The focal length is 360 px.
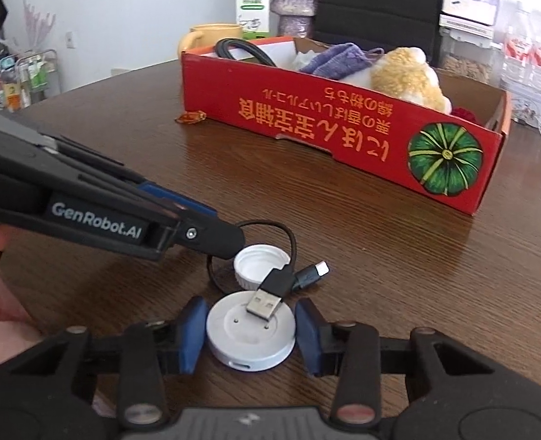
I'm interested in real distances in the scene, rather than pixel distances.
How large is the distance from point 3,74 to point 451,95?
211.0 centimetres

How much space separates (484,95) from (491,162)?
225 mm

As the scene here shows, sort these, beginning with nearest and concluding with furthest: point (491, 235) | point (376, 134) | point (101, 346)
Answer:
point (101, 346) → point (491, 235) → point (376, 134)

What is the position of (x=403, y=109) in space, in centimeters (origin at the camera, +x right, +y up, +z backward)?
(10.0, 8.2, -25.0)

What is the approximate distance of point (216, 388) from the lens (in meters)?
0.14

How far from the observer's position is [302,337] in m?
0.12

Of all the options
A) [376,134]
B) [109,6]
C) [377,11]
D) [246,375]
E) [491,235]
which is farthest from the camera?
[109,6]

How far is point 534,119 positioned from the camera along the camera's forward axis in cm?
50.1

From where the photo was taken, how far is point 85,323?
16.2cm

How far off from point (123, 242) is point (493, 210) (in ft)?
0.93

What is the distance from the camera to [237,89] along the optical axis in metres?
0.34

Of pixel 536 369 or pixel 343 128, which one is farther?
pixel 343 128

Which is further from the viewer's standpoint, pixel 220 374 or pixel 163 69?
pixel 163 69

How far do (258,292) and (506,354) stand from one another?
5.42 inches

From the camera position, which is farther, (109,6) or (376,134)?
(109,6)

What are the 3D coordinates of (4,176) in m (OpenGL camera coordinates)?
(-0.078, 0.013, -0.086)

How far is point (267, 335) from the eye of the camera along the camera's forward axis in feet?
0.46

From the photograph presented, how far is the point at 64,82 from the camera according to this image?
1.61 m

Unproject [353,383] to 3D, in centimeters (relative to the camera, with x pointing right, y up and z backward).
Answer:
(1.7, -3.3, -6.8)

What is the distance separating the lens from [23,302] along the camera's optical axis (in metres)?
0.17

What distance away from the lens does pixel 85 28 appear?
4.297 feet

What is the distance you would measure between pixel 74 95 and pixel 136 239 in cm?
48.7

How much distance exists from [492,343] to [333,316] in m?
0.09
